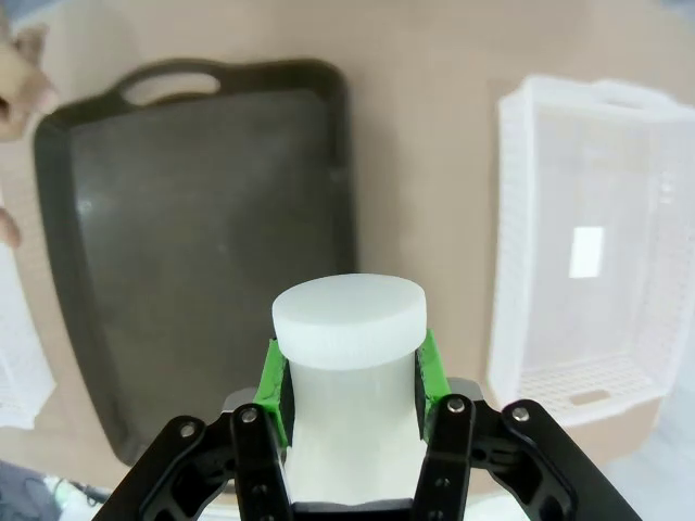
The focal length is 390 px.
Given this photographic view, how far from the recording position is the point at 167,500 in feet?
0.266

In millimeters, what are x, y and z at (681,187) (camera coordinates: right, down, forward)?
(323, -81, 277)

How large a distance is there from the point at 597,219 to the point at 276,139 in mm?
305

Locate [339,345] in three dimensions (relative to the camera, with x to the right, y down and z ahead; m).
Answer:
(-0.003, 0.022, 0.116)

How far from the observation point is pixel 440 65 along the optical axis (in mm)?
285

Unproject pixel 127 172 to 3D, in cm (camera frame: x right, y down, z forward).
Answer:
(-18.8, -8.4, 29.3)

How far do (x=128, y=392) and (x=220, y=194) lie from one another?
23.7 cm

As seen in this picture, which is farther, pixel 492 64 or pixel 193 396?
pixel 193 396

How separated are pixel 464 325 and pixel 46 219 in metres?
0.396

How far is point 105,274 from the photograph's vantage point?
0.320 meters

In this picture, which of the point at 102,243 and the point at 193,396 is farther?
the point at 193,396

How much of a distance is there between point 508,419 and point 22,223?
1.442 feet

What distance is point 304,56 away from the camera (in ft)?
0.915

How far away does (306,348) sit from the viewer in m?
0.121

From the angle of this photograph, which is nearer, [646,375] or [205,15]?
[205,15]

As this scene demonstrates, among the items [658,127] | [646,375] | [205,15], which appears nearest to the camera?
[205,15]

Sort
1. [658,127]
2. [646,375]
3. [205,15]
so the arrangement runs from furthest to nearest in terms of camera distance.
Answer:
1. [646,375]
2. [658,127]
3. [205,15]

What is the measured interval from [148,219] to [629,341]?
0.517m

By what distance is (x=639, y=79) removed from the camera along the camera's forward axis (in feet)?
0.939

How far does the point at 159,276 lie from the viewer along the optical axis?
1.061ft

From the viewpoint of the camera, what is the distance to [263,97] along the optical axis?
28.3 cm

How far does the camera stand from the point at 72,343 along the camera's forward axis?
0.310 m

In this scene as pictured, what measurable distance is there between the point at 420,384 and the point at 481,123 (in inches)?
9.96
